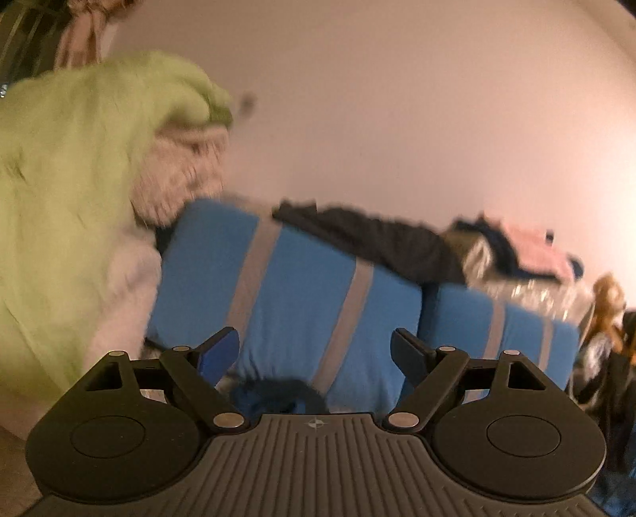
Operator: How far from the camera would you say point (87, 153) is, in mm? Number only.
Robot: 228
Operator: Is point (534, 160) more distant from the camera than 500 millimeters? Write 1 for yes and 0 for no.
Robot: 1
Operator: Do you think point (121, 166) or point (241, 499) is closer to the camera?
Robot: point (241, 499)
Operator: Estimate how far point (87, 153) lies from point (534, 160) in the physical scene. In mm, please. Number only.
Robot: 1168
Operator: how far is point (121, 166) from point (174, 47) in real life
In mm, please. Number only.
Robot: 792
